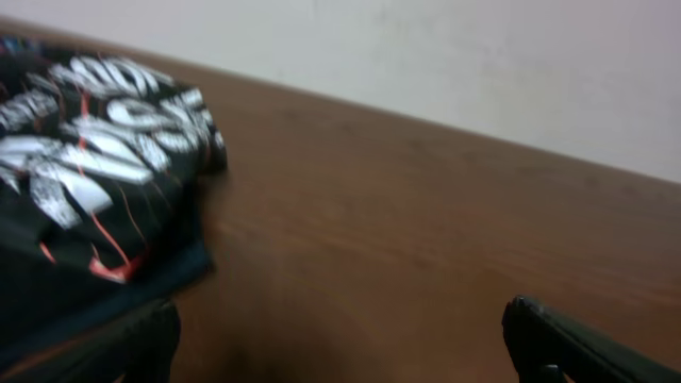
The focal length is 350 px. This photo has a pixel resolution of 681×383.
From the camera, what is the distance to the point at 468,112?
23.82 inches

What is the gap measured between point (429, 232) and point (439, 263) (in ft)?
0.140

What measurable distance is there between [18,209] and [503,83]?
62.1cm

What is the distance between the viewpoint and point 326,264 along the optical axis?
0.306 meters

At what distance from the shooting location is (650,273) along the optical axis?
0.427 meters

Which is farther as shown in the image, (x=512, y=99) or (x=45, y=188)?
(x=512, y=99)

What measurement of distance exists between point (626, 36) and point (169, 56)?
2.359ft

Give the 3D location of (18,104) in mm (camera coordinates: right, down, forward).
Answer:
(-164, -44, 173)

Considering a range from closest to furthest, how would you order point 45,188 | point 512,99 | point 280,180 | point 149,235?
1. point 45,188
2. point 149,235
3. point 280,180
4. point 512,99

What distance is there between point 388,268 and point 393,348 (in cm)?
7.8

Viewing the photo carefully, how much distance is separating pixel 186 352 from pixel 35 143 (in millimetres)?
146

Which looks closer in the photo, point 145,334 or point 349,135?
point 145,334

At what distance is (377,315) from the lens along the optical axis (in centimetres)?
27.9

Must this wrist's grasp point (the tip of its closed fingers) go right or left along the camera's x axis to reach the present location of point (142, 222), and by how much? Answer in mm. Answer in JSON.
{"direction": "left", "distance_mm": 101}

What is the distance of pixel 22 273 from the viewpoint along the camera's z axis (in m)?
0.156

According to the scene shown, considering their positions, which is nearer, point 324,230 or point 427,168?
point 324,230

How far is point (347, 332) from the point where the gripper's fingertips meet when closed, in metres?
0.181

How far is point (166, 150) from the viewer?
200 millimetres

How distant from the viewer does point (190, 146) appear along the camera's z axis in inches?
8.57

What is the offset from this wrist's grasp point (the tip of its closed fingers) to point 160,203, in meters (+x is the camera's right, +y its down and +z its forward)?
(-0.096, -0.028, 0.087)

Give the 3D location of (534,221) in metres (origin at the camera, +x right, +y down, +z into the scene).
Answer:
(0.250, 0.039, 0.450)

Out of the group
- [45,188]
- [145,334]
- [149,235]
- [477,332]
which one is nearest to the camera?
[145,334]

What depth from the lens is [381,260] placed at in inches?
12.91

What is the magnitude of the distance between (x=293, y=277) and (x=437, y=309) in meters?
0.128

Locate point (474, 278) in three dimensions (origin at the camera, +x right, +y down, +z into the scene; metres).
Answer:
(0.129, 0.085, 0.341)

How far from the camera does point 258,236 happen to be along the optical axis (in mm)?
310

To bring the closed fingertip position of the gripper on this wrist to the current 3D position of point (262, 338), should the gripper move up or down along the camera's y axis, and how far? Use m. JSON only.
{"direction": "down", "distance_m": 0.068}
